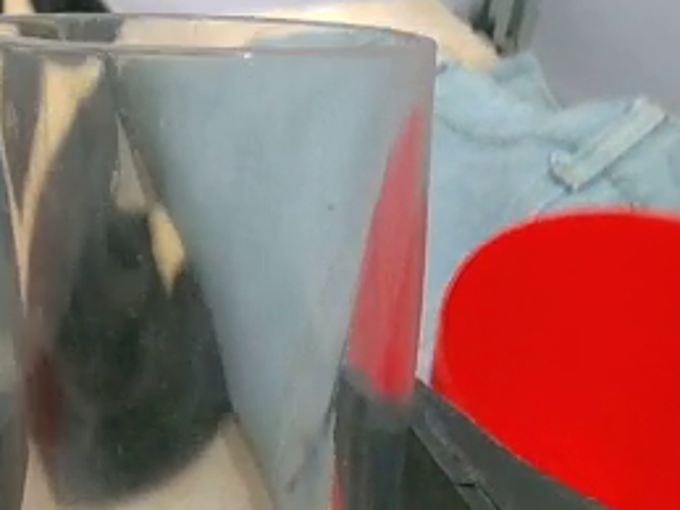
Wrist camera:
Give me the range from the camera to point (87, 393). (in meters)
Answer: 0.095 m
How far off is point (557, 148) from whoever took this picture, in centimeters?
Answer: 42.0 cm
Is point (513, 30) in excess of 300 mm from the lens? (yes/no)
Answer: yes
